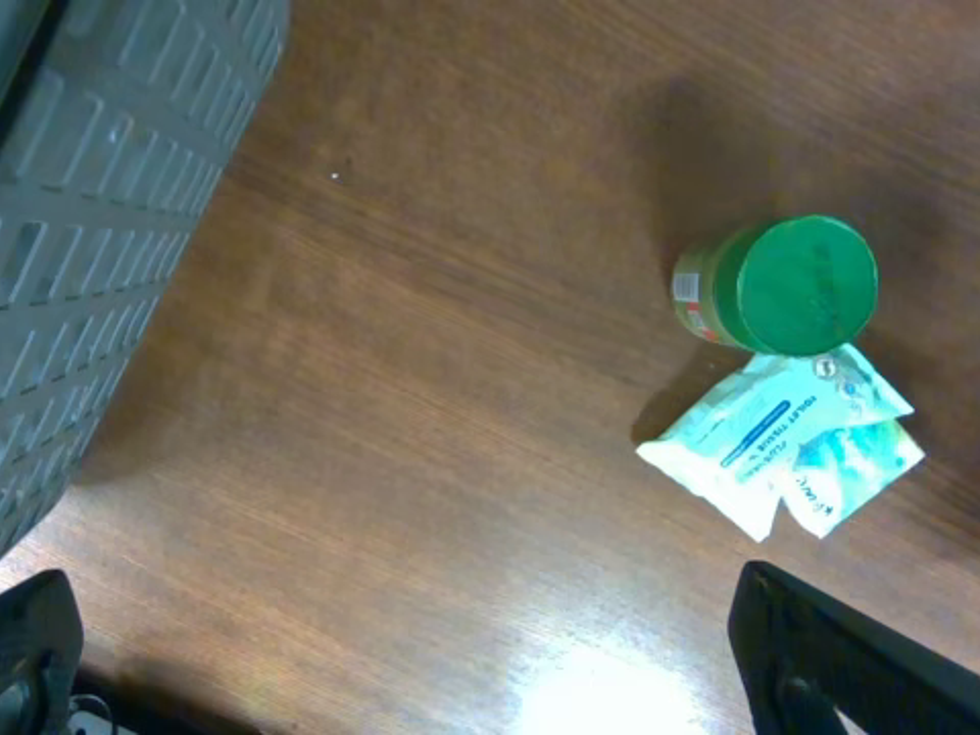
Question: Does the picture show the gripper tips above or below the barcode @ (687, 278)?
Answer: below

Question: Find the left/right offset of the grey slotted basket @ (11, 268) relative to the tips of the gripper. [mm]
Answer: 110 millimeters left

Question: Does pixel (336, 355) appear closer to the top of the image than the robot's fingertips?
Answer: yes

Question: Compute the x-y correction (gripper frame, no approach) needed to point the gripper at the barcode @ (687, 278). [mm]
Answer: 150 millimeters right; 42 millimeters down

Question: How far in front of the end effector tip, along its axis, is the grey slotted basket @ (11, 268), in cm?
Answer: 10.4 centimeters

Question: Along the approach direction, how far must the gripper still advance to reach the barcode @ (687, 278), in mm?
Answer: 275 millimeters

